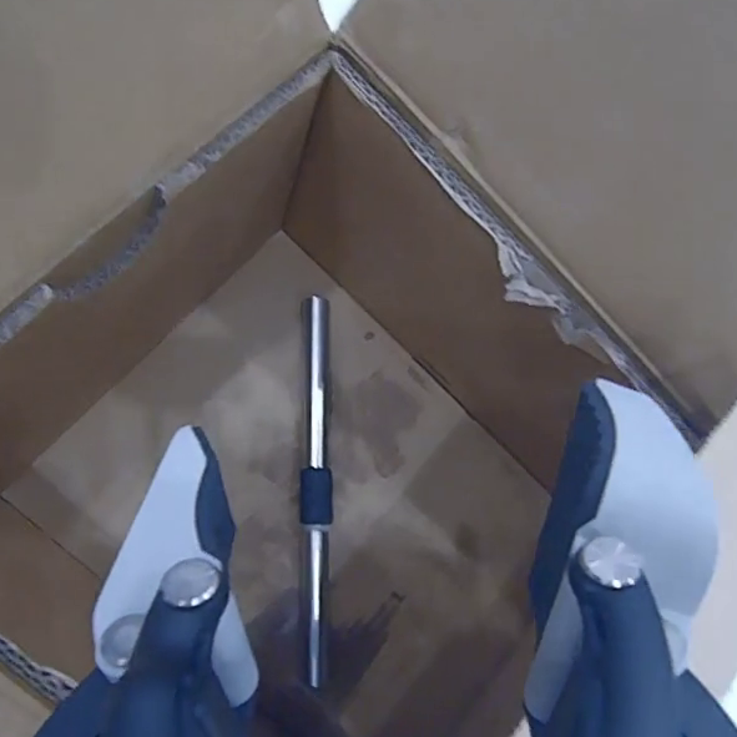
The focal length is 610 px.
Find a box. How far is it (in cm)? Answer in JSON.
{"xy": [10, 137], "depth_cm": 17.2}
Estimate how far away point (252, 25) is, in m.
0.209
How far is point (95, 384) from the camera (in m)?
0.305
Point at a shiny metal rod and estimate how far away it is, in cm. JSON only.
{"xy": [314, 480], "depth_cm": 33.7}
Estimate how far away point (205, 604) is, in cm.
9.0
